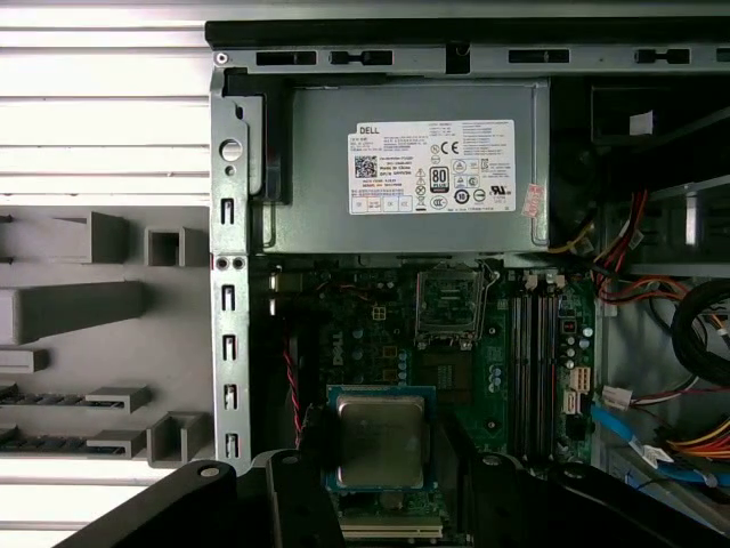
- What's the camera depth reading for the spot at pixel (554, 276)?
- 34 centimeters
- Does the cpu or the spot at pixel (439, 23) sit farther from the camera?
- The spot at pixel (439, 23)
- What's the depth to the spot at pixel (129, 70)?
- 37 centimeters
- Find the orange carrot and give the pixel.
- Orange carrot not visible
